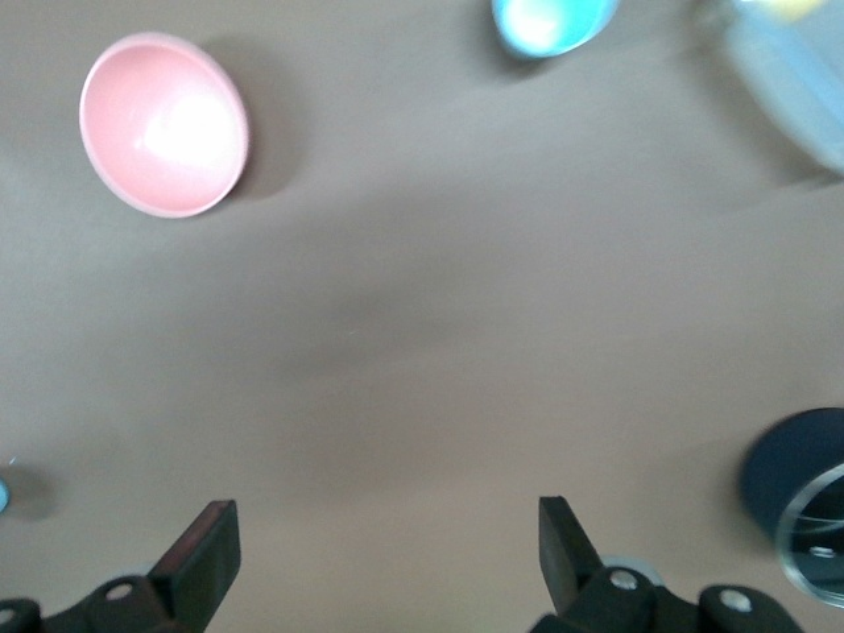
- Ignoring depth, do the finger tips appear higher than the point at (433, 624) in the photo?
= yes
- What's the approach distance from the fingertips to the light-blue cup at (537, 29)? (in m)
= 0.271
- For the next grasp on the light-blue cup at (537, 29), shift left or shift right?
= right
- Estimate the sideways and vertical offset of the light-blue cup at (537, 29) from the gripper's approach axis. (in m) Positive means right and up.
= 0.103, 0.261
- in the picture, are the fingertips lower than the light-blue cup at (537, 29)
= yes
